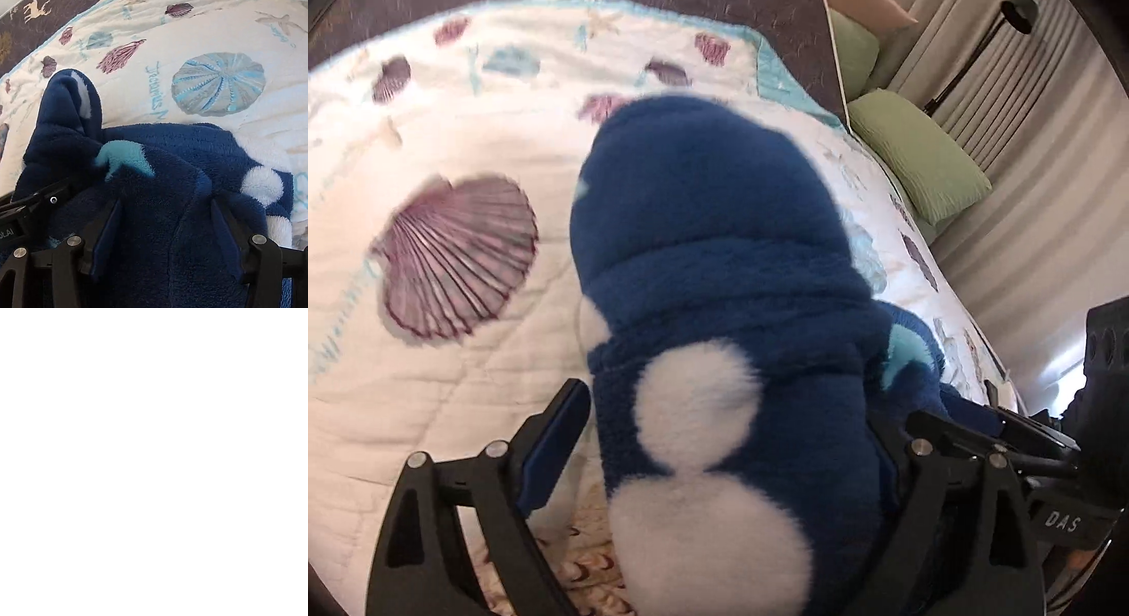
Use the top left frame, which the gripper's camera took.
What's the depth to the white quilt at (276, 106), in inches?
5.9 inches

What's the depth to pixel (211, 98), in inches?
7.0 inches

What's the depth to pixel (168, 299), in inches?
3.1 inches

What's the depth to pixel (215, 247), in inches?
3.7 inches

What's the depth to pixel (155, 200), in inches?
4.6 inches

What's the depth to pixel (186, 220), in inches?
4.1 inches

